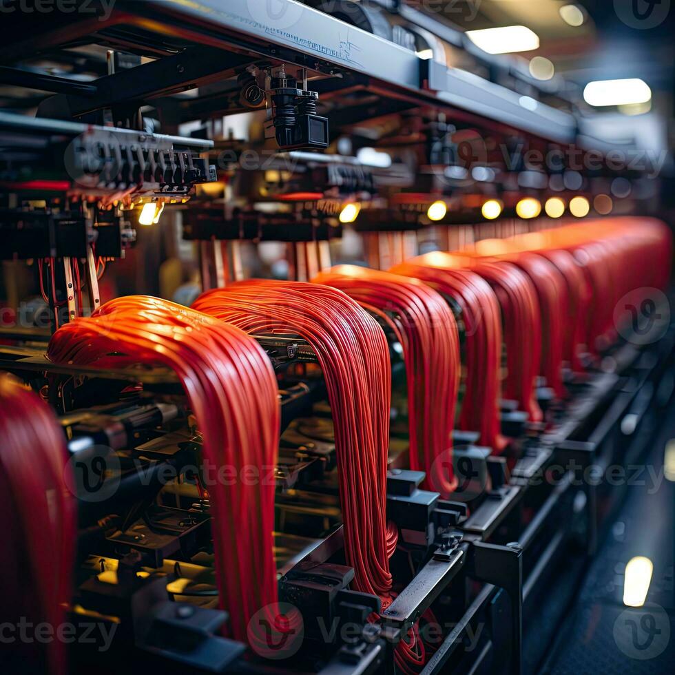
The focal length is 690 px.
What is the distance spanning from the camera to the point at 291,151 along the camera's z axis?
1.74 metres

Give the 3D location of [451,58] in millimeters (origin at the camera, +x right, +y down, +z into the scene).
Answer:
(513, -1258, 3096)

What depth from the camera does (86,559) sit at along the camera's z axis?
115 centimetres

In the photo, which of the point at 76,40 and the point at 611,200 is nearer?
the point at 76,40

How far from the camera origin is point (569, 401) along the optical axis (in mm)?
2664

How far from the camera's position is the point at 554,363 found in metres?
2.57

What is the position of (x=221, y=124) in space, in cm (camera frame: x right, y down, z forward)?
(-33, -61, 198)

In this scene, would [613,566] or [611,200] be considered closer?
[613,566]

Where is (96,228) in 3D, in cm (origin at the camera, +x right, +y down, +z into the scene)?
(-49, -22, 139)

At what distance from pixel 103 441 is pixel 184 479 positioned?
298 mm

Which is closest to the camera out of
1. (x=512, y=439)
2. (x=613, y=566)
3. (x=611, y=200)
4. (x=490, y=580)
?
(x=490, y=580)

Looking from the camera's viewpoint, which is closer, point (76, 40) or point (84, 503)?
point (84, 503)

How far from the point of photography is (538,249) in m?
2.92

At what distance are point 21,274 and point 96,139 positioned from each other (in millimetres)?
1790

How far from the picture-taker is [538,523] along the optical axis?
2119 millimetres

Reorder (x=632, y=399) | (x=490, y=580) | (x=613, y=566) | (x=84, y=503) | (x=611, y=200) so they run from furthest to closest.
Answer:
1. (x=611, y=200)
2. (x=632, y=399)
3. (x=613, y=566)
4. (x=490, y=580)
5. (x=84, y=503)

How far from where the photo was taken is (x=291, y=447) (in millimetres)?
1773

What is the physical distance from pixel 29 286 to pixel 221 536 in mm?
2065

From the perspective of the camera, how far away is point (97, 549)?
1.15m

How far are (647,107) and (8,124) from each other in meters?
8.29

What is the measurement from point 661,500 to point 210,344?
3057mm

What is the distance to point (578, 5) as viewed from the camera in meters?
3.25

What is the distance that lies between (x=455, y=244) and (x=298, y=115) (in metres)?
3.07
